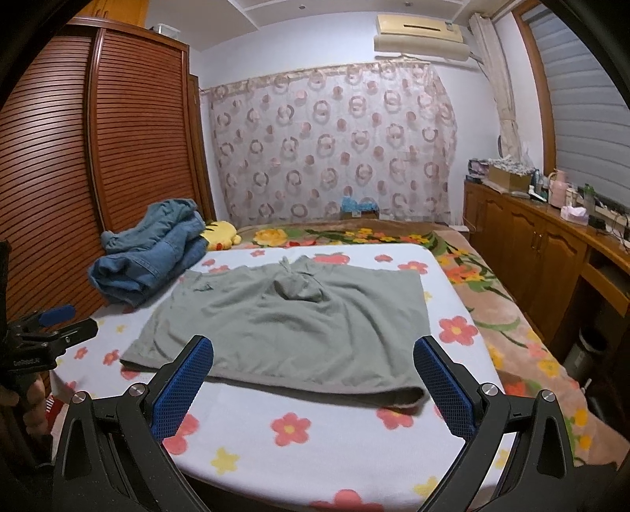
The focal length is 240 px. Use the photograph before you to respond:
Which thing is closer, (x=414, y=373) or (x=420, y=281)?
(x=414, y=373)

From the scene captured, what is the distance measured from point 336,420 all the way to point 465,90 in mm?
2508

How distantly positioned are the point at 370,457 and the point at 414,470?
39mm

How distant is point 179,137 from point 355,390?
1.495 m

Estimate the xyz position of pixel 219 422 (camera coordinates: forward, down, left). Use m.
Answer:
(0.194, 0.147, 0.091)

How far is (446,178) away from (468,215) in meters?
0.374

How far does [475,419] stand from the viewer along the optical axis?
0.185 ft

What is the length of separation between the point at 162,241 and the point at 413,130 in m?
2.061

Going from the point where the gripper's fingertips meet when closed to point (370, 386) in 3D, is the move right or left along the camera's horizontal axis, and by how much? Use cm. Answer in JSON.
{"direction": "right", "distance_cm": 5.3}

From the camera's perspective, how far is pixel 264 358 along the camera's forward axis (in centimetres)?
26.4

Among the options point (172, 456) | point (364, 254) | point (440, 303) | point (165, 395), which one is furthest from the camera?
point (364, 254)

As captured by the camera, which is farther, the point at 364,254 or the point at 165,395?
the point at 364,254

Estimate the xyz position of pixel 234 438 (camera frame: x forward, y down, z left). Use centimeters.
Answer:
(17.8, 15.3, 7.2)

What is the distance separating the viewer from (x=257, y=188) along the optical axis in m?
2.243

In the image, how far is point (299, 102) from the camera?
181.6 centimetres

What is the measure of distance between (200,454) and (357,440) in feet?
0.460

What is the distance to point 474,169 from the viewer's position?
1.666 metres

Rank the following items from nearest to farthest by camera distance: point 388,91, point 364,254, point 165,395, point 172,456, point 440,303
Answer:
point 165,395
point 172,456
point 440,303
point 364,254
point 388,91

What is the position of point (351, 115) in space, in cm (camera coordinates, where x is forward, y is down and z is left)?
(180.1, -130.0, -31.1)

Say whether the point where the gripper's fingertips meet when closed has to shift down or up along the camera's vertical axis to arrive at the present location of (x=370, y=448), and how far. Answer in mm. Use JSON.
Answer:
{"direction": "down", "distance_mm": 111}

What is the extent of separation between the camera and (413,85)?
155.5 centimetres

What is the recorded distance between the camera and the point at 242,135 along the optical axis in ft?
6.683

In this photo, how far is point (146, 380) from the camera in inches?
9.23

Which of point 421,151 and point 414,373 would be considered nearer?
point 414,373

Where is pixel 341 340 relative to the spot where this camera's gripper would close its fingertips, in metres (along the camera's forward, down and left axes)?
(0.152, 0.046, -0.030)

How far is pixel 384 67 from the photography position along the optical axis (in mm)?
1534

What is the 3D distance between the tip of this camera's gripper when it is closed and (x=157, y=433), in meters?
0.092
